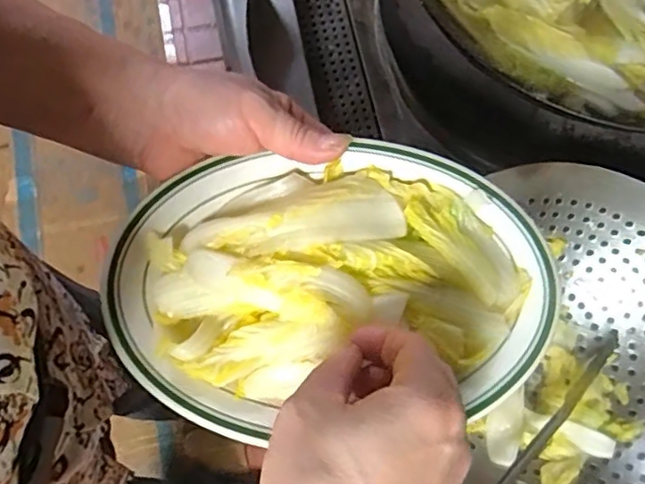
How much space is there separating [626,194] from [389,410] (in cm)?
34.0

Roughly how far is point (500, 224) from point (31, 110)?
0.282 m

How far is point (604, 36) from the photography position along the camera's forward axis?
0.517m

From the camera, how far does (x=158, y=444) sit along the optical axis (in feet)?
4.106

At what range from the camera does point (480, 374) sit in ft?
1.088

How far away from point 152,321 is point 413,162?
177 mm

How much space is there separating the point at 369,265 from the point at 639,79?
1.115 feet

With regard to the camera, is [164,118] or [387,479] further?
[164,118]

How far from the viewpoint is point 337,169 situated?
35.9 centimetres

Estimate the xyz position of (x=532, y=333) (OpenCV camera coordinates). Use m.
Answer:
(0.121, 0.053, 0.335)

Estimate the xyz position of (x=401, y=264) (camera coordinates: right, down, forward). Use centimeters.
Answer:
(4.5, 1.3, 33.4)

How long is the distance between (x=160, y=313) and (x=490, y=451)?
0.997 feet

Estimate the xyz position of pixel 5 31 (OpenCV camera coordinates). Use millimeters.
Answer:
(-169, -113, 329)

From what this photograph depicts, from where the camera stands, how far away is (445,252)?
0.342 metres

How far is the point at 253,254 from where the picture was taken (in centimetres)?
33.7

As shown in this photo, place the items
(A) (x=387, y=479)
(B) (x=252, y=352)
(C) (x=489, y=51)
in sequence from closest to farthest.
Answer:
(A) (x=387, y=479)
(B) (x=252, y=352)
(C) (x=489, y=51)

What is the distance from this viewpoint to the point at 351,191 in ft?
1.144

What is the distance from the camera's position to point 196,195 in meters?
0.356

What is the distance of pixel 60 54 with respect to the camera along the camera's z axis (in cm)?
33.7

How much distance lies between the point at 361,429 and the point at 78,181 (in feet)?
4.241

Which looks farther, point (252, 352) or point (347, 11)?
point (347, 11)

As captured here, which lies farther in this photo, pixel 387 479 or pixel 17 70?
pixel 17 70

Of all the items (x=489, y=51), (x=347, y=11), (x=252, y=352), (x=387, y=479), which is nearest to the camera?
(x=387, y=479)
